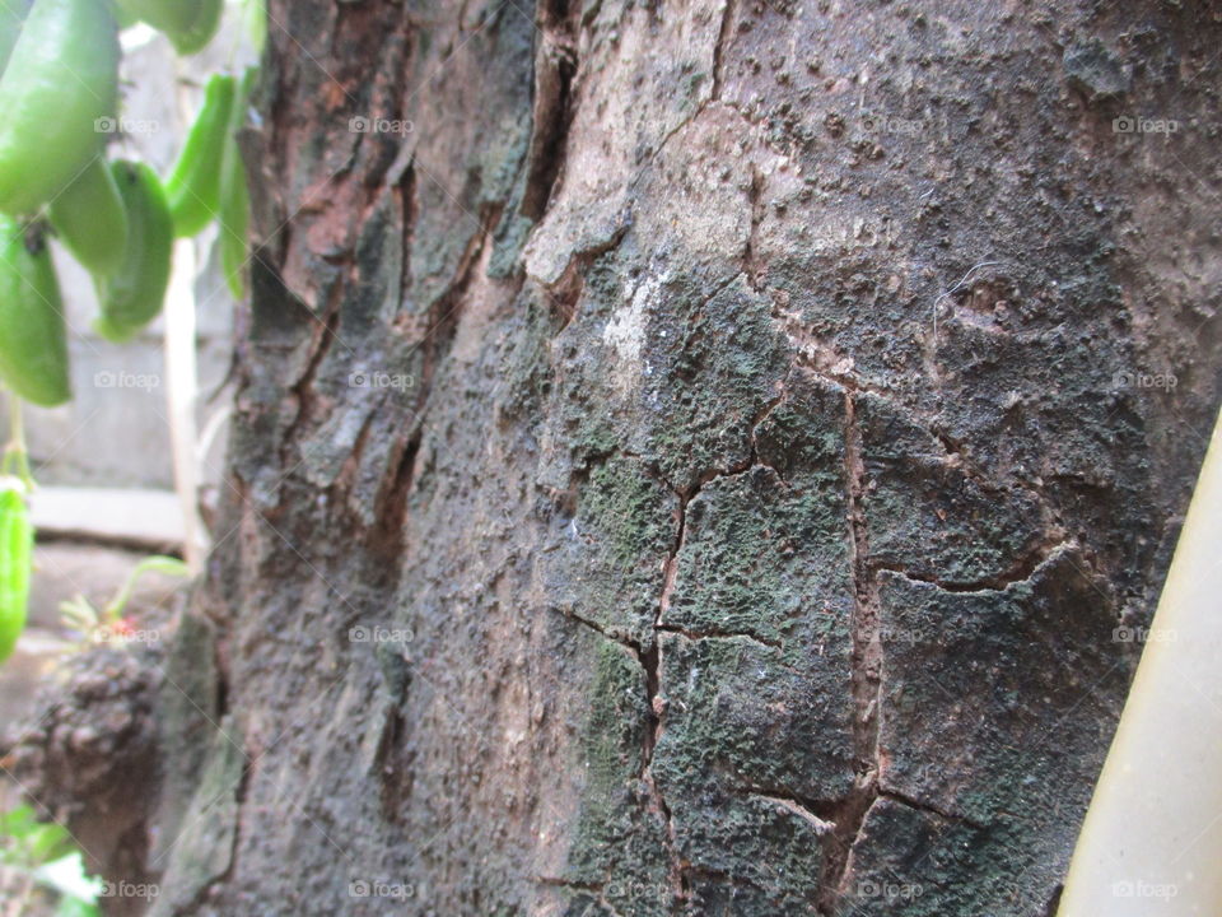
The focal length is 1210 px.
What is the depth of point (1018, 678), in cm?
17.6
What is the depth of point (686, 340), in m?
0.19
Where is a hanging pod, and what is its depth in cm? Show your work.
Pixel: (234, 195)
Edge pixels: (234, 297), (250, 68)
Size in pixels = √((250 − 234)² + (297 − 68)²) = 230 px
True size ≈ 6.0 cm
Distance from the camera = focal length × true size ÷ size in pixels = 1210 × 6.0 ÷ 230 = 31.6 cm
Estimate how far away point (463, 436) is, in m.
0.23
